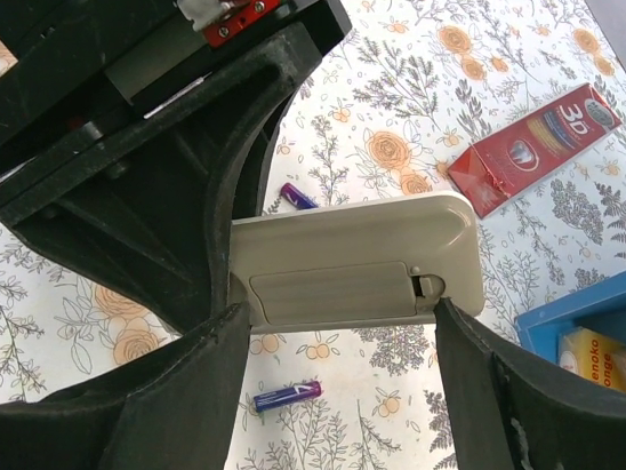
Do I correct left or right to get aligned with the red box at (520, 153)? Relative to the gripper, the red box at (520, 153) is on the right.
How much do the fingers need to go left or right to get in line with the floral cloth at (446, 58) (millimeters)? The left/right displacement of the floral cloth at (446, 58) relative to the tool tip is 103mm right.
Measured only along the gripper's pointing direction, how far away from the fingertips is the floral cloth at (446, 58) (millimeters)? The forward distance from the fingertips along the gripper's axis to the floral cloth at (446, 58) is 373mm.
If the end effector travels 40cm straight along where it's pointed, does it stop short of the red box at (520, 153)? No
